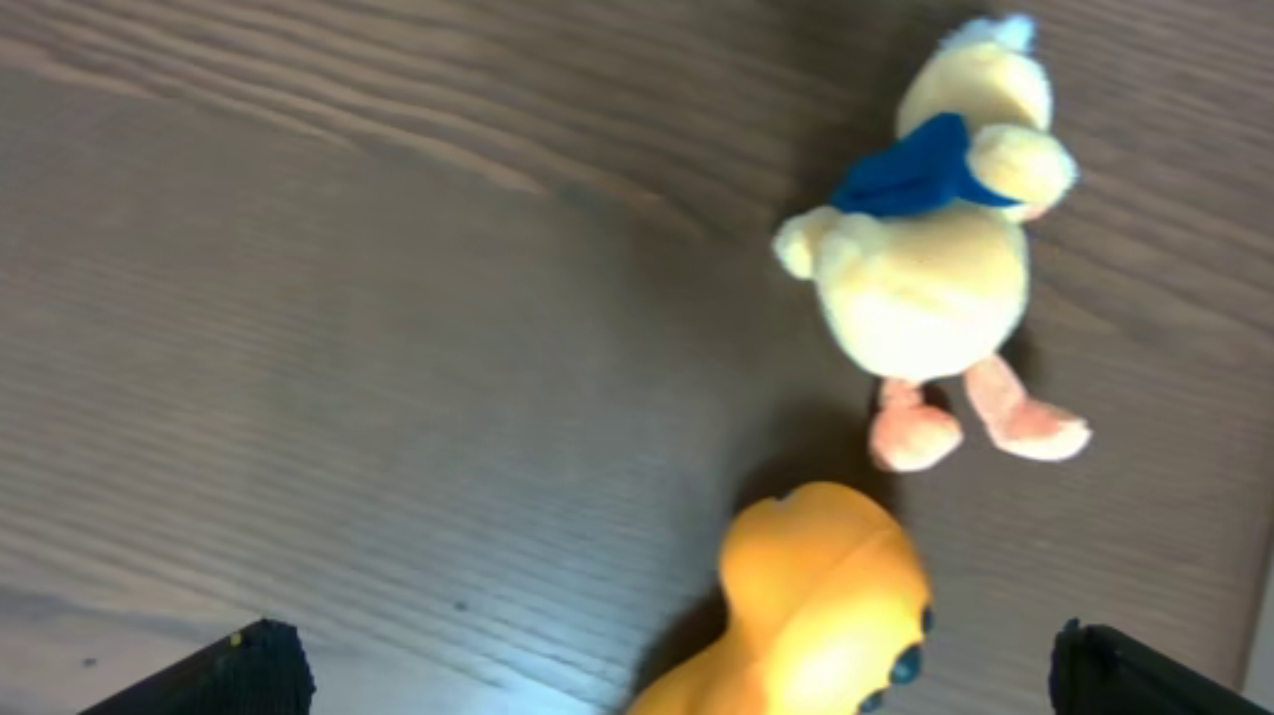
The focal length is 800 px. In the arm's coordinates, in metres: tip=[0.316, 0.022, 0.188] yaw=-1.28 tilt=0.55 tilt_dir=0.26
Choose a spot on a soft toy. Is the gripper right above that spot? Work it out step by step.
Soft toy: pixel (907, 251)
Where the gripper would land: (655, 526)
Gap right in the image ≈ 0.073 m
Gap up in the image ≈ 0.088 m
Image right, in the arm's axes = (cos(yaw), sin(yaw)) = (cos(-1.28), sin(-1.28)) = (0.287, -0.958)
Image up, in the arm's axes = (-sin(yaw), cos(yaw)) = (0.958, 0.287)
Move = gap right · image right + gap up · image up = 0.073 · (0.287, -0.958) + 0.088 · (0.958, 0.287) = (0.105, -0.045) m
Goal = tip + move = (0.316, 0.022) + (0.105, -0.045) = (0.421, -0.023) m
Length of the move = √(0.105² + (-0.045)²) = 0.114 m
Lined up (within 0.02 m)? 0.114 ≥ 0.02, so no
